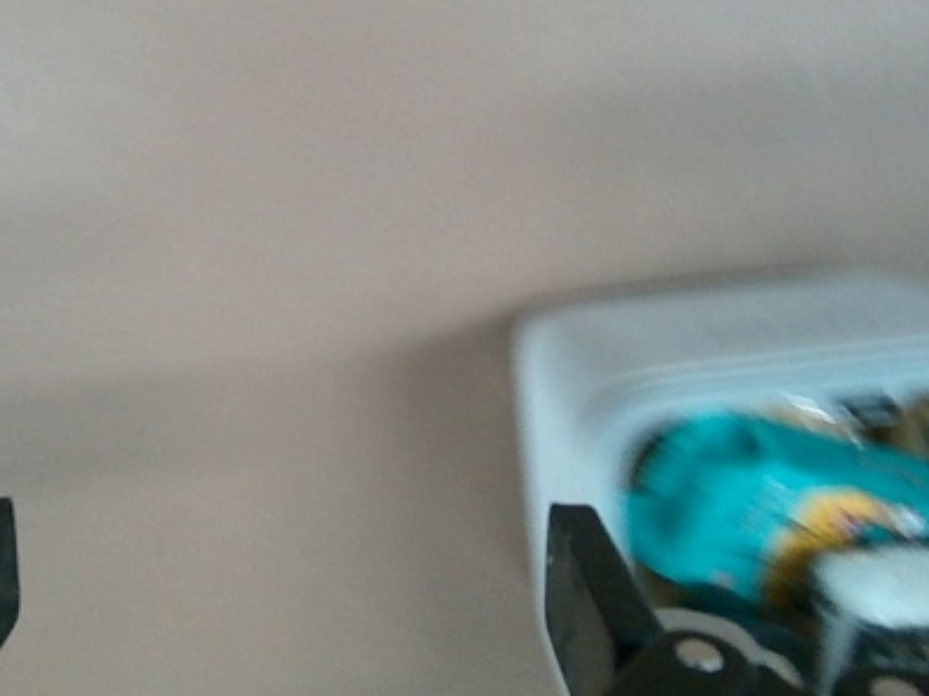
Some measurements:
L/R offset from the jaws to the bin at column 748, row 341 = 0.134 meters to the right
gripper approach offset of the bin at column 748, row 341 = 0.110 meters
